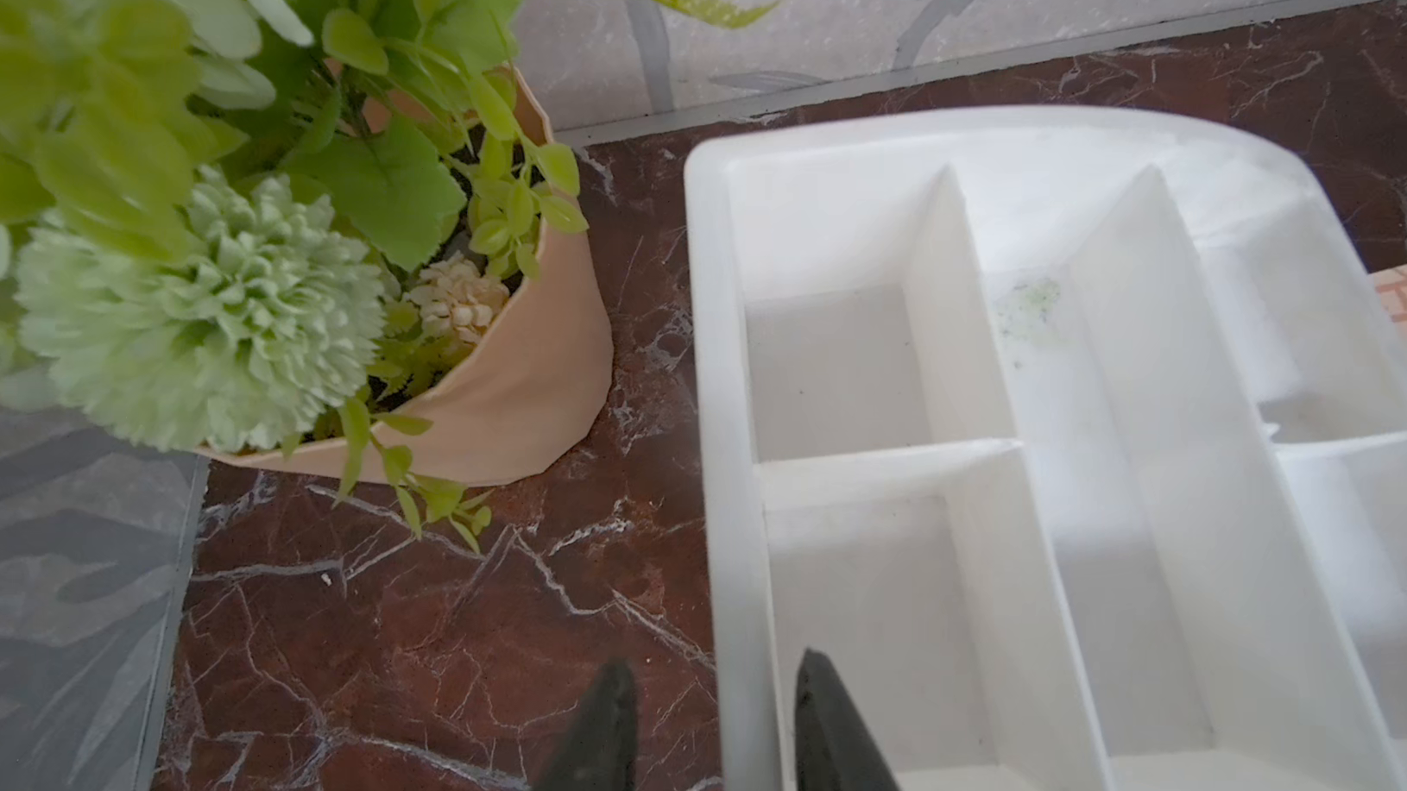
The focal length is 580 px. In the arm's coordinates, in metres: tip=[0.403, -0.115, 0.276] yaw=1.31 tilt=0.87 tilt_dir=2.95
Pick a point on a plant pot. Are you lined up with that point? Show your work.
Plant pot: at (514, 404)
Spot straight below the gripper: (715, 684)
Error right in the picture ≈ -0.101 m
Error up in the picture ≈ 0.092 m
Picture right, in the arm's axes = (cos(yaw), sin(yaw)) = (cos(1.31), sin(1.31)) = (0.258, 0.966)
Picture up, in the arm's axes = (-sin(yaw), cos(yaw)) = (-0.966, 0.258)
Move = error right × picture right + error up × picture up = -0.101 × (0.258, 0.966) + 0.092 × (-0.966, 0.258) = (-0.115, -0.074) m
Goal = tip + move = (0.403, -0.115) + (-0.115, -0.074) = (0.288, -0.189) m
Distance to move = √((-0.115)² + (-0.074)²) = 0.137 m
Lined up (within 0.02 m)? 0.137 ≥ 0.02, so no
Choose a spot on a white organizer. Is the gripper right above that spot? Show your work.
White organizer: at (1089, 483)
Spot straight below the gripper: (715, 684)
Error right in the picture ≈ 0.096 m
Error up in the picture ≈ 0.040 m
Picture right, in the arm's axes = (cos(yaw), sin(yaw)) = (cos(1.31), sin(1.31)) = (0.258, 0.966)
Picture up, in the arm's axes = (-sin(yaw), cos(yaw)) = (-0.966, 0.258)
Move = error right × picture right + error up × picture up = 0.096 × (0.258, 0.966) + 0.040 × (-0.966, 0.258) = (-0.014, 0.103) m
Goal = tip + move = (0.403, -0.115) + (-0.014, 0.103) = (0.389, -0.012) m
Distance to move = √((-0.014)² + 0.103²) = 0.104 m
Lined up (within 0.02 m)? 0.104 ≥ 0.02, so no
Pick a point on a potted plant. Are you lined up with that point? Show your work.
Potted plant: at (237, 224)
Spot straight below the gripper: (715, 684)
Error right in the picture ≈ -0.099 m
Error up in the picture ≈ 0.081 m
Picture right, in the arm's axes = (cos(yaw), sin(yaw)) = (cos(1.31), sin(1.31)) = (0.258, 0.966)
Picture up, in the arm's axes = (-sin(yaw), cos(yaw)) = (-0.966, 0.258)
Move = error right × picture right + error up × picture up = -0.099 × (0.258, 0.966) + 0.081 × (-0.966, 0.258) = (-0.104, -0.075) m
Goal = tip + move = (0.403, -0.115) + (-0.104, -0.075) = (0.299, -0.190) m
Distance to move = √((-0.104)² + (-0.075)²) = 0.128 m
Lined up (within 0.02 m)? 0.128 ≥ 0.02, so no
